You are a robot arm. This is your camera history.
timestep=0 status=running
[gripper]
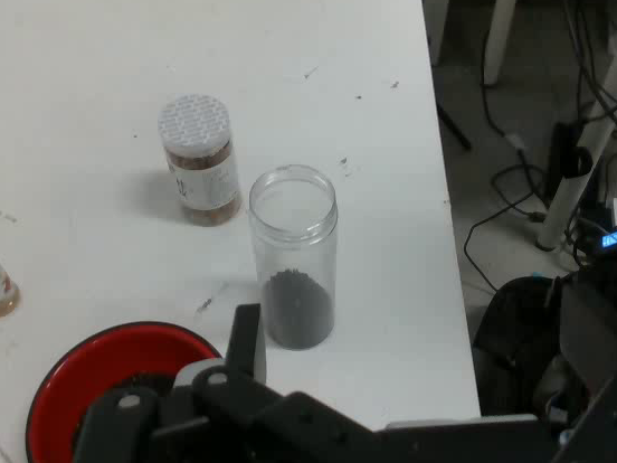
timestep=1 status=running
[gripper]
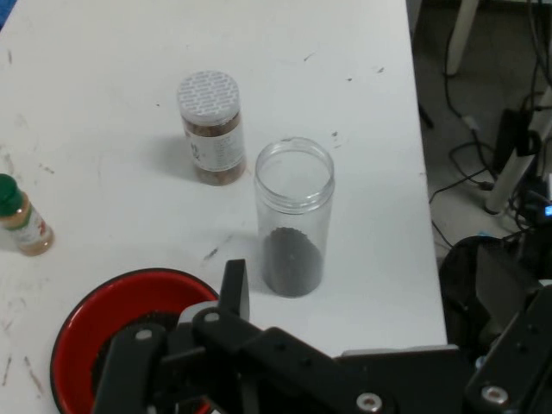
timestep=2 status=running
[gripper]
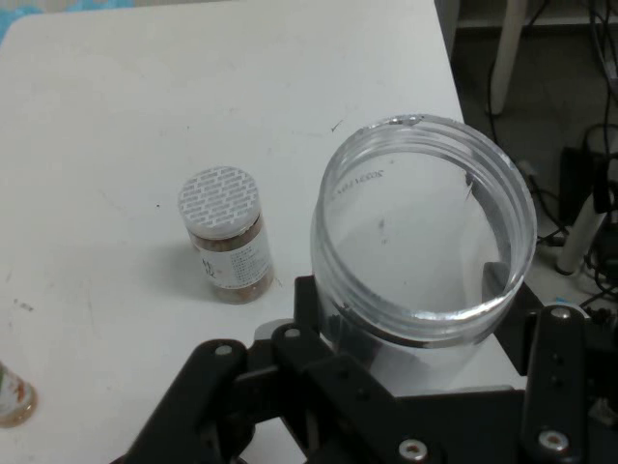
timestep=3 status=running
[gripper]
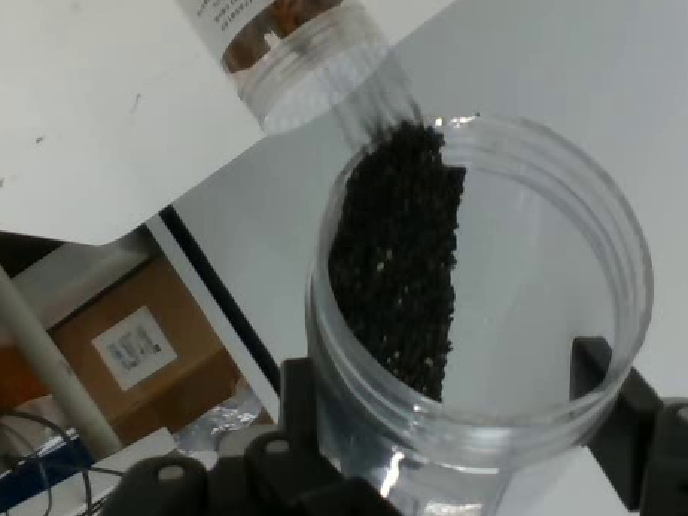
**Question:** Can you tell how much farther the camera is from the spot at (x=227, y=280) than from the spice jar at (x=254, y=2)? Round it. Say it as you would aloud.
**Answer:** eighty-two centimetres

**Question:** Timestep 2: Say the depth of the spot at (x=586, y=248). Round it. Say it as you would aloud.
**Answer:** one hundred nine centimetres

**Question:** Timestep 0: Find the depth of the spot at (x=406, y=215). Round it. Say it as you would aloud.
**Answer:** sixty-eight centimetres

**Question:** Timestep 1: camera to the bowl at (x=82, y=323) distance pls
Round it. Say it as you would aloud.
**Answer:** forty-six centimetres

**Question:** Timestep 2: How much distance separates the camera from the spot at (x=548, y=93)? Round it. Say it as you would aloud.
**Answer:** one hundred forty-five centimetres

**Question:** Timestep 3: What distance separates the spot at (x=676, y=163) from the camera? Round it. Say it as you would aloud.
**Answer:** one hundred one centimetres

